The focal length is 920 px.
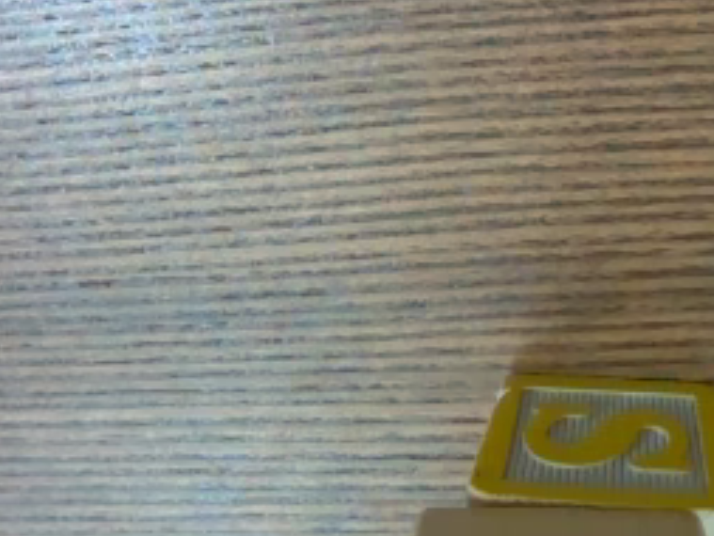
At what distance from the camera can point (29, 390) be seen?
0.477ft

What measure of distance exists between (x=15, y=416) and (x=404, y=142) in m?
0.07

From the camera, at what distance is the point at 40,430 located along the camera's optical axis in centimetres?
14.7

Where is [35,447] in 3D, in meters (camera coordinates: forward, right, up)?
(0.149, -0.047, -0.027)

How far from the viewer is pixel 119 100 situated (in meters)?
0.12

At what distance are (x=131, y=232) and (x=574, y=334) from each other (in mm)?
61

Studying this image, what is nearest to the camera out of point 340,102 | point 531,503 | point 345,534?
point 531,503

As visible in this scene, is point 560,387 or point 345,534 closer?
point 560,387

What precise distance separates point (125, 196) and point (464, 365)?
0.05 meters

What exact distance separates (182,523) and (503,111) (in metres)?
0.08

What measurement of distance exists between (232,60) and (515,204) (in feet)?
0.13

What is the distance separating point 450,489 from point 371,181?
0.05 m

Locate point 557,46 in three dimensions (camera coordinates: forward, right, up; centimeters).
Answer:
(10.7, 2.4, 2.6)

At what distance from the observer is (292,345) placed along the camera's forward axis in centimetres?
13.0

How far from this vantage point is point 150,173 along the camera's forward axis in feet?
0.42

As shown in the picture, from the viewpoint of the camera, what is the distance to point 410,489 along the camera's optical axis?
133 mm

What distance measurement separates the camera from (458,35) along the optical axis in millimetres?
110

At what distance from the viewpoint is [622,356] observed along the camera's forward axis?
117mm

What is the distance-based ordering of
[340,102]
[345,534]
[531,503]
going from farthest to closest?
1. [345,534]
2. [340,102]
3. [531,503]

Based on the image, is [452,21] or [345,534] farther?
[345,534]

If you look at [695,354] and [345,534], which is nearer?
[695,354]

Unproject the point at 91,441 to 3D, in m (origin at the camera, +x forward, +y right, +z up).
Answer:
(0.146, -0.038, -0.026)

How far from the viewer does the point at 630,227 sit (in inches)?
4.38
